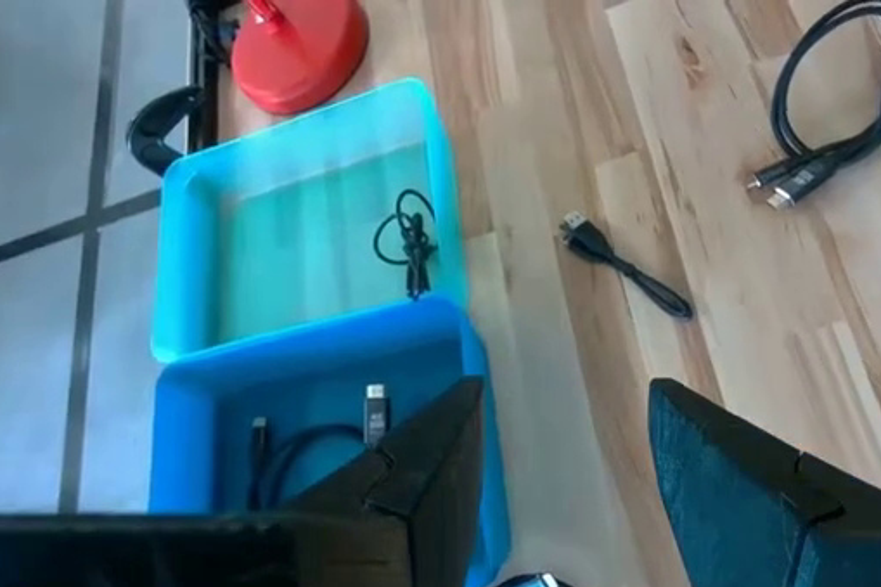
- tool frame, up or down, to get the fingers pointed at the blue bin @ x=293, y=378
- The gripper should go down.
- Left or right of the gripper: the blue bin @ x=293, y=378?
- Left.
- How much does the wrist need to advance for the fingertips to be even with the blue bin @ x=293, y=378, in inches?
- Looks like 12.9in.
